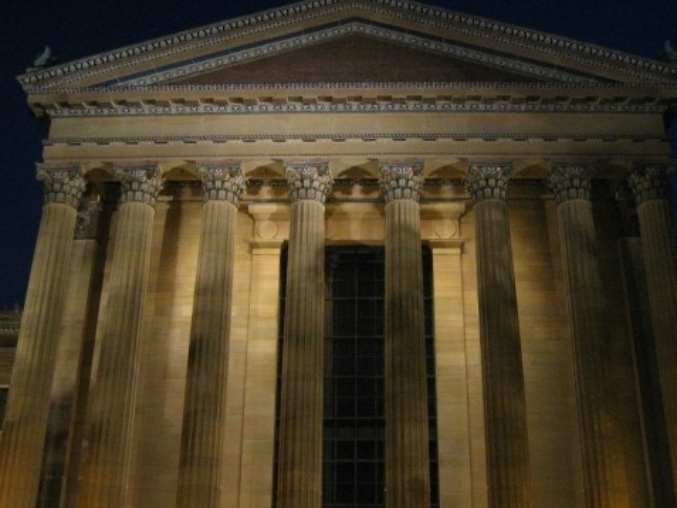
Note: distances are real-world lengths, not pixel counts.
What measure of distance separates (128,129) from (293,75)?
22.6 feet

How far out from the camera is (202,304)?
113 feet

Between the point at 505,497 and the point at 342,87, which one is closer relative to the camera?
the point at 505,497

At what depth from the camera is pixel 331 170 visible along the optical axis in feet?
120

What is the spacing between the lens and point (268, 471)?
119 feet

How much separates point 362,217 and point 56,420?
1498 centimetres

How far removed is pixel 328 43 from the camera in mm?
38529

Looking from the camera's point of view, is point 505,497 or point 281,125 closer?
point 505,497

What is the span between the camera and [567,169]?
3625cm

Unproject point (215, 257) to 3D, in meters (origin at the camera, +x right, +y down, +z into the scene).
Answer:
(-4.62, 0.13, 35.18)

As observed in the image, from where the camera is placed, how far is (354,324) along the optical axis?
39386 millimetres

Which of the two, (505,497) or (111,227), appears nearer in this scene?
(505,497)

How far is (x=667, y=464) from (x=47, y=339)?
23.0 meters

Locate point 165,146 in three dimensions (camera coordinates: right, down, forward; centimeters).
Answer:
(-680, -421, 3692)

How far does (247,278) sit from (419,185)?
8.54 m

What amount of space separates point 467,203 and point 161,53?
14.2m

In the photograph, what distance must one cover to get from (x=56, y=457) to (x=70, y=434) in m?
0.97

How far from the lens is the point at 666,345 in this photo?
110ft

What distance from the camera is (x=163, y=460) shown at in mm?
35606

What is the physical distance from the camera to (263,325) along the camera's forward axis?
38661mm

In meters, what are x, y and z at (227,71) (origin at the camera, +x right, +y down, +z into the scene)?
(-4.46, -7.35, 37.94)
